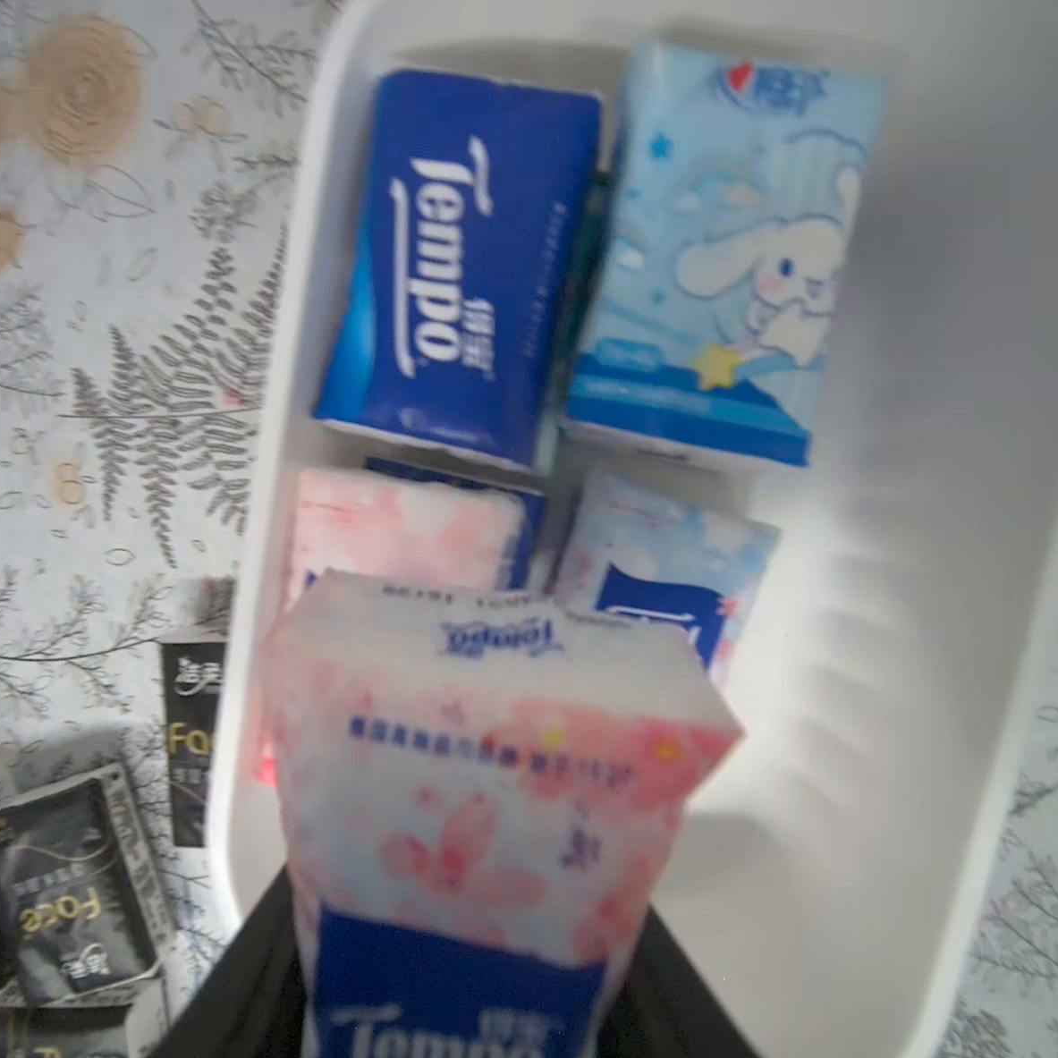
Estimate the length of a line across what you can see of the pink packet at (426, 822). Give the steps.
True size: about 4.2 cm
Edges: (283, 822), (679, 822)
Size in the image = 679 - 283 = 396 px
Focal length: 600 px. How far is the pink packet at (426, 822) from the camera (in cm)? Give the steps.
Depth = focal length * true size / size in the image = 600 * 4.2 / 396 = 6.4 cm
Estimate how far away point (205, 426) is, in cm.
20.2
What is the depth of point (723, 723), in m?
0.062
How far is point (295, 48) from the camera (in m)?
0.190
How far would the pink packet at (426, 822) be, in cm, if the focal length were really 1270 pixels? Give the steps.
Depth = focal length * true size / size in the image = 1270 * 4.2 / 396 = 13.5 cm
